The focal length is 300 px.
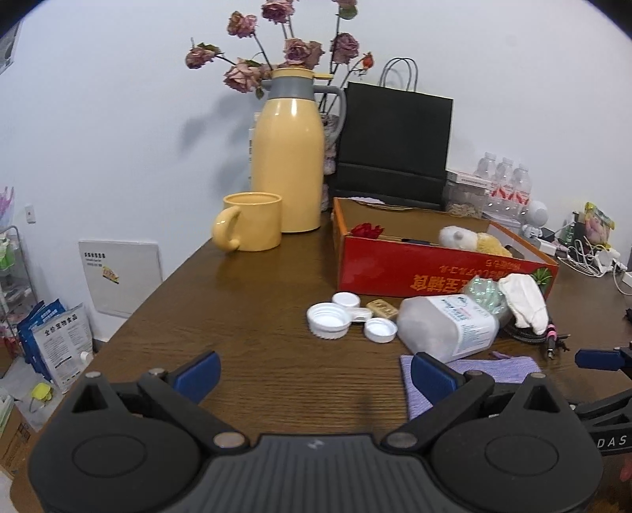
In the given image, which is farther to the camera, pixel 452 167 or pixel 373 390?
pixel 452 167

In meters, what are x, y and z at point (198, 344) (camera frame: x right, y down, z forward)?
(-0.107, 0.053, 0.246)

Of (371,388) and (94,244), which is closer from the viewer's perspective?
(371,388)

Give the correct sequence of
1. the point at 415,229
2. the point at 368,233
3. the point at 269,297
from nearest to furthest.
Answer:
1. the point at 269,297
2. the point at 368,233
3. the point at 415,229

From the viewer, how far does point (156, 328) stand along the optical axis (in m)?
0.259

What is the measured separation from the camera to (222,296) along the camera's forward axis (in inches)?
12.65

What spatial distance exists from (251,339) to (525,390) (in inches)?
8.93

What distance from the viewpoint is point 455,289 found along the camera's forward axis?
0.335 metres

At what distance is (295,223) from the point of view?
1.697 feet

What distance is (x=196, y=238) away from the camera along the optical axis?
0.841 meters

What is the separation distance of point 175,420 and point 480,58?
948mm

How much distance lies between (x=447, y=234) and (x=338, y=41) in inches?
16.95

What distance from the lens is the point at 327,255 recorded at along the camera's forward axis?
449 millimetres

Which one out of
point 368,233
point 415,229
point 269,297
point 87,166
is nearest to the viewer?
point 269,297

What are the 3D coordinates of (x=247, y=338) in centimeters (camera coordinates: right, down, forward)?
(-6.3, 4.9, 25.9)

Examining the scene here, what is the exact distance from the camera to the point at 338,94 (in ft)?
1.483

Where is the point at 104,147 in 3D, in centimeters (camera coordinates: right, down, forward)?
(-71.3, -46.3, 70.9)

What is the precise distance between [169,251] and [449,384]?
0.941m

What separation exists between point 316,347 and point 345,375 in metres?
0.041

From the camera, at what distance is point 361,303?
0.327 metres

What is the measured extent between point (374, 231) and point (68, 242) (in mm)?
1200

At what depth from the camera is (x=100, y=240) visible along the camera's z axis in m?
0.857

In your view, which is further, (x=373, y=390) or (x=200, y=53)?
(x=200, y=53)
